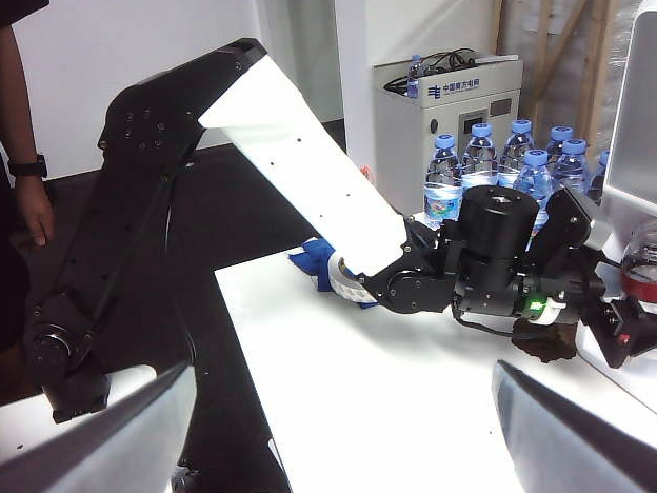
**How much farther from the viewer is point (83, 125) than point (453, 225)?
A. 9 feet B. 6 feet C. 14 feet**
A. 9 feet

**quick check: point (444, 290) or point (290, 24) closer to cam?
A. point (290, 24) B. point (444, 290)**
B. point (444, 290)

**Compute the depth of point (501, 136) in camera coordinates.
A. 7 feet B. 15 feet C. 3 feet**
A. 7 feet

